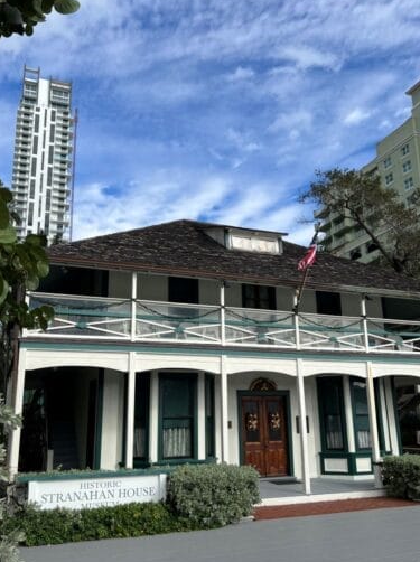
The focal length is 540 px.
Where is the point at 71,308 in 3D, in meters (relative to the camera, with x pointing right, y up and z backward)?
(-3.54, -0.70, -13.71)

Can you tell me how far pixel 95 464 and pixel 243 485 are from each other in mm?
4652

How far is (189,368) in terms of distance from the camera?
14.4m

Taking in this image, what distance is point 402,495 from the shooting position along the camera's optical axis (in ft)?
45.1

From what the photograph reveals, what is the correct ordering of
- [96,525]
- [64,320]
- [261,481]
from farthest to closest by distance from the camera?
[261,481], [64,320], [96,525]

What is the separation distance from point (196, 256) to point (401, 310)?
8737 mm

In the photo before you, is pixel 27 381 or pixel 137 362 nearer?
pixel 137 362

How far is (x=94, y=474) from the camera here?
34.6 feet

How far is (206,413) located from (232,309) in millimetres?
3196

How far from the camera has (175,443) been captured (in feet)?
48.9

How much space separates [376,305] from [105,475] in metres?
12.3

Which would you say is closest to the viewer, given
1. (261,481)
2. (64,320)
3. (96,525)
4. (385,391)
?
(96,525)

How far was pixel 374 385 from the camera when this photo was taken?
1832 cm

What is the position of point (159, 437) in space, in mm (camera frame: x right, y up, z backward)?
(-1380, -4280, -14645)

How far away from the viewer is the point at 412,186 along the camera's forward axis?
2929 inches

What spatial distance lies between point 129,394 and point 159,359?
4.04ft

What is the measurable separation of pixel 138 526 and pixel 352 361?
332 inches

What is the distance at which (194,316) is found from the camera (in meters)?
15.0

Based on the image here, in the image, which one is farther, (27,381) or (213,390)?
(27,381)

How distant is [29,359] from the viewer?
12609mm

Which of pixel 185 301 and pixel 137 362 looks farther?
pixel 185 301

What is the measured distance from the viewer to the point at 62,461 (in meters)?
15.6

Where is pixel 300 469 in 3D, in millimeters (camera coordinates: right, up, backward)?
(2802, -5832, -16531)
